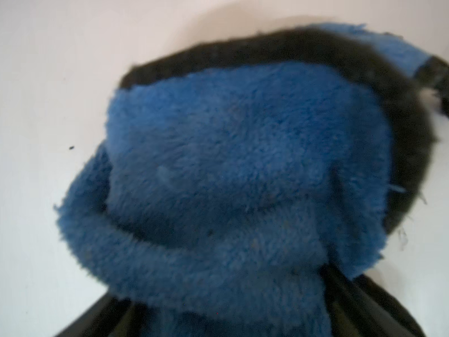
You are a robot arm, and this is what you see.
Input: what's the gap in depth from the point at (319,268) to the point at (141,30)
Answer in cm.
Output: 3.8 cm
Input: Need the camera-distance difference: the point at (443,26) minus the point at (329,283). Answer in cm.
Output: 2.5 cm
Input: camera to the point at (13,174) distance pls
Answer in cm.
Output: 12.2 cm
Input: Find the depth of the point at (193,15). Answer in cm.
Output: 11.1 cm
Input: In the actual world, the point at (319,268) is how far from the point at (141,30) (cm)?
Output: 15.2 cm
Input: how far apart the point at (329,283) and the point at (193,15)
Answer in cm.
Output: 14.5 cm
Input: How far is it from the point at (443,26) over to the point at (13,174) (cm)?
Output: 26.3 cm
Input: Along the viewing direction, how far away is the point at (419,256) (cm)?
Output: 9.9 cm
